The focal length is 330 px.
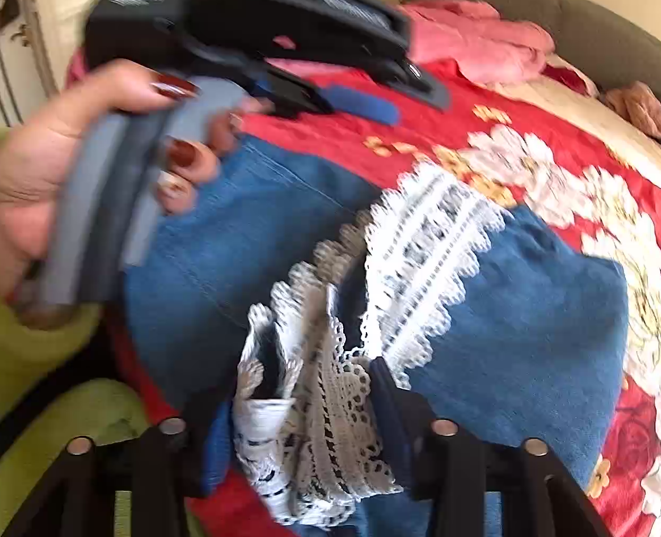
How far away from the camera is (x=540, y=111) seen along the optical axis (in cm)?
41.5

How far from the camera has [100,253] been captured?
0.100 metres

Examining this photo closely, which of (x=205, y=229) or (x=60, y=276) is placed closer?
(x=60, y=276)

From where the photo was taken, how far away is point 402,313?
14.5cm

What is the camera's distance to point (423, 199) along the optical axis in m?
0.179

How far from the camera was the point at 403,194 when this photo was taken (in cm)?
18.2

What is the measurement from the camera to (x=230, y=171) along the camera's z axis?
0.199m

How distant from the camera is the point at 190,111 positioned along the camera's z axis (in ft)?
0.354

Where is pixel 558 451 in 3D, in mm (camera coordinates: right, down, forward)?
(105, 79, 100)

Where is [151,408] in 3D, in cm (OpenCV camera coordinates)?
(-9.6, 7.5, 14.4)

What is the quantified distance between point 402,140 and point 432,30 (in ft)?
1.535

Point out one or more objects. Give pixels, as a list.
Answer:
- red flowered bedspread (625,413)
- bunched lace hem (324,444)

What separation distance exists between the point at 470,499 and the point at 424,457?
0.020 m

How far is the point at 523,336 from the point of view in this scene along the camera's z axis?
13.7 cm

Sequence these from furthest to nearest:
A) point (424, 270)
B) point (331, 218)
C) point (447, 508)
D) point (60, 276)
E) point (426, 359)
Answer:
point (331, 218), point (424, 270), point (426, 359), point (60, 276), point (447, 508)

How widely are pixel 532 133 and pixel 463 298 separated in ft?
1.022

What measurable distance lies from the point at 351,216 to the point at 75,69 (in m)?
0.577

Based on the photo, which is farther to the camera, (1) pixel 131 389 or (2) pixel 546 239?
(2) pixel 546 239
